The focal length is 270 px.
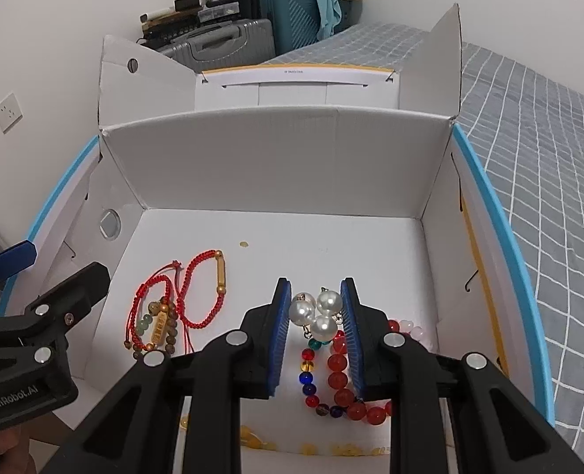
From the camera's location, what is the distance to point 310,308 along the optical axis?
12.0 cm

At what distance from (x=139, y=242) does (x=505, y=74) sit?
1047 mm

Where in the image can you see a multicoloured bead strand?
(309, 370)

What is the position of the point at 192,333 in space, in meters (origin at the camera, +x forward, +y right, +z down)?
(0.214, -0.087, 0.083)

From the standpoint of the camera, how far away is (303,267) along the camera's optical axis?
24.3cm

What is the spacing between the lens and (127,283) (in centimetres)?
24.9

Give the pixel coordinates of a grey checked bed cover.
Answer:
(577,207)

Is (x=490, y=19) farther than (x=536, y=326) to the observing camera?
Yes

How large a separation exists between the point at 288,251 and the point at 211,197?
0.333 ft

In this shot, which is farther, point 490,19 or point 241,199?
point 490,19

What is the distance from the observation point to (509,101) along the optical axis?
490 millimetres

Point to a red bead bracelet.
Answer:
(336,380)

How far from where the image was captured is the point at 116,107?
232 mm

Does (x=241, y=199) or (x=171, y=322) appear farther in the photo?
(x=241, y=199)

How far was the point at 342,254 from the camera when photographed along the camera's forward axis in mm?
246

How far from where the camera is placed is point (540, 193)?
278mm

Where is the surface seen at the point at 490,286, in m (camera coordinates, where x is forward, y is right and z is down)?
(0.119, 0.108, 0.029)

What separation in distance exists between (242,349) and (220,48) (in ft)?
2.704

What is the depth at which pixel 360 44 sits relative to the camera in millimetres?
759

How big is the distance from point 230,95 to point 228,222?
252mm
